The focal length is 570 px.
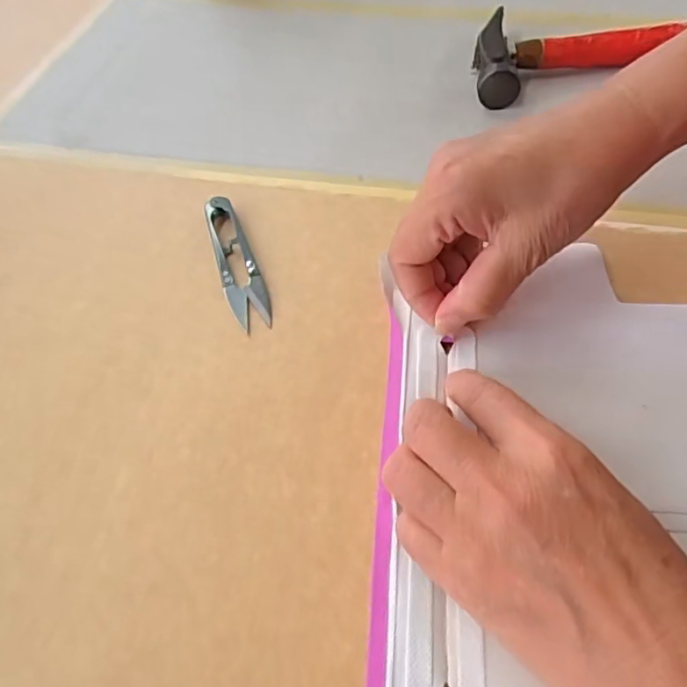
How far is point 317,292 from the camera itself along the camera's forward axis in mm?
331

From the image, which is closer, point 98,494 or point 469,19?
point 98,494

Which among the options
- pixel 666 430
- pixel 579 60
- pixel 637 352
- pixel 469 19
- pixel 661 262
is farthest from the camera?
pixel 469 19

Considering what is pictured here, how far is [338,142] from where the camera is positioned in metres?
0.40

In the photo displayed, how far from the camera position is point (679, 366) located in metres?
0.28

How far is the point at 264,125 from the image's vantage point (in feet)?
1.39

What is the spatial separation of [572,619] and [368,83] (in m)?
0.39

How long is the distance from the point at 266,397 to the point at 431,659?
14.0 cm

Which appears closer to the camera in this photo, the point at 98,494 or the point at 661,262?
the point at 98,494

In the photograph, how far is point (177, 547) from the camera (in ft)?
0.84

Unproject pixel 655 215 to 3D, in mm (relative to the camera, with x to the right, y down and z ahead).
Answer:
(182, -74, 334)

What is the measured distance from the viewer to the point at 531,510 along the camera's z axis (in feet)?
0.64

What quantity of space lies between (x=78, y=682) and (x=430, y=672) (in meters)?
0.14

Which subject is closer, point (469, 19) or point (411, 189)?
point (411, 189)

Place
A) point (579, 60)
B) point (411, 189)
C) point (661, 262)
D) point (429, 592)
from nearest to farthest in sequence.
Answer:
point (429, 592) < point (661, 262) < point (411, 189) < point (579, 60)

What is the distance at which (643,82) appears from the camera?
24.6 centimetres

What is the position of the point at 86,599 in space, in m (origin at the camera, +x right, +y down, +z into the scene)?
(-0.111, 0.110, 0.247)

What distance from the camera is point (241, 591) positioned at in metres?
0.24

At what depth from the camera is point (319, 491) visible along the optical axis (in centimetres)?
26.5

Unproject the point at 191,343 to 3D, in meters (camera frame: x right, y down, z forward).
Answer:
(-0.084, 0.000, 0.318)

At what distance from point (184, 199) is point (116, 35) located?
9.36 inches

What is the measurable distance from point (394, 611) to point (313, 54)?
420 millimetres

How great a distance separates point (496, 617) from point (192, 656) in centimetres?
12.1
